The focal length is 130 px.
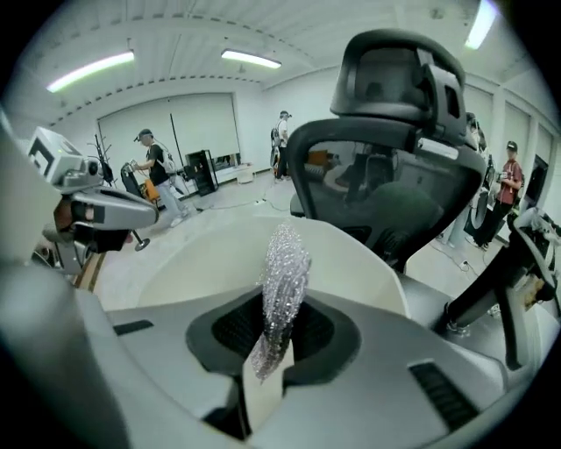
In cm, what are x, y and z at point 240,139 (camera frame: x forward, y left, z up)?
(354.6, 115.9, 246.3)

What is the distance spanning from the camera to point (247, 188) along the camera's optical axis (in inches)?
121.09

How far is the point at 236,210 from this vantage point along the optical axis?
2.198 metres

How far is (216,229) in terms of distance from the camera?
217 millimetres

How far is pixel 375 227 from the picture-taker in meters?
0.346

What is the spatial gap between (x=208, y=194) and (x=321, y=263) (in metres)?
3.572

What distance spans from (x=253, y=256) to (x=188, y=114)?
412.3cm

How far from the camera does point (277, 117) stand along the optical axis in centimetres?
345.6

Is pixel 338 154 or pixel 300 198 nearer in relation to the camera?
pixel 338 154

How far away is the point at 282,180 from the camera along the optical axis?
11.112 ft

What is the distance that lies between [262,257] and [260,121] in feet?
15.258

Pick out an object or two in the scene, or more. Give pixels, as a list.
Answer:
- silvery mesh scrubber (285, 272)

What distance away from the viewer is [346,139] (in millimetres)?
183

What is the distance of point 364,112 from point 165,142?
4.015 metres

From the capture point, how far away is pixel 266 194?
8.749ft

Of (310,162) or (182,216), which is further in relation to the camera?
(182,216)

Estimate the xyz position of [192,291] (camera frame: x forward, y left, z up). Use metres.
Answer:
(0.182, 0.144, -0.118)

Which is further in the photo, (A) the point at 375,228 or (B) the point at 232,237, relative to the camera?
(A) the point at 375,228
